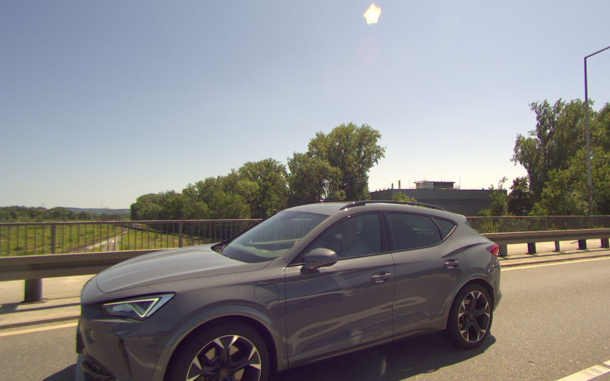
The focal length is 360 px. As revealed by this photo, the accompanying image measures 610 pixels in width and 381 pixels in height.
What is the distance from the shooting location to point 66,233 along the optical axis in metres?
7.41

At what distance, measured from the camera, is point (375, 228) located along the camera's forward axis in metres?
3.64

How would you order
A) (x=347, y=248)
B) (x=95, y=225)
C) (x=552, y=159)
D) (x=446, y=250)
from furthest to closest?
(x=552, y=159), (x=95, y=225), (x=446, y=250), (x=347, y=248)

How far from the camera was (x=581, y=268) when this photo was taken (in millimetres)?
8315

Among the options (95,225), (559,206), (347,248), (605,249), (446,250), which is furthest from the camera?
(559,206)

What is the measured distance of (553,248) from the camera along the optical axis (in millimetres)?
11124

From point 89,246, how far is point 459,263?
7.38m

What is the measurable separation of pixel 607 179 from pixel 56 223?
64.2 metres

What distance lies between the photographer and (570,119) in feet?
246

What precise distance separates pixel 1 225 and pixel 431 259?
7.90 metres

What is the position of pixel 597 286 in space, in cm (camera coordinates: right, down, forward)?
(543, 171, 645)

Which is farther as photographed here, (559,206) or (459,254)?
(559,206)

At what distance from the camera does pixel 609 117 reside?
69.6 metres

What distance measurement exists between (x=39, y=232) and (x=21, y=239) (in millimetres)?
314

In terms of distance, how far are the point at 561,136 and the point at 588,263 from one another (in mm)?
81840

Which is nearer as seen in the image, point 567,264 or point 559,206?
point 567,264

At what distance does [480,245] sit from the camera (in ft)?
12.9

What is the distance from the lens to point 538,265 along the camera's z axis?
28.6 feet

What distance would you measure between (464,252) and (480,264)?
0.74ft

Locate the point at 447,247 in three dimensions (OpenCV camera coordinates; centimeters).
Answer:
(150, 58, 371)

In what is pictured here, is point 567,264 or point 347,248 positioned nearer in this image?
point 347,248

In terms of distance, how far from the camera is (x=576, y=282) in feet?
22.3

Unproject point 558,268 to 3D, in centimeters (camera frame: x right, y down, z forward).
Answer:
(604, 178, 831)
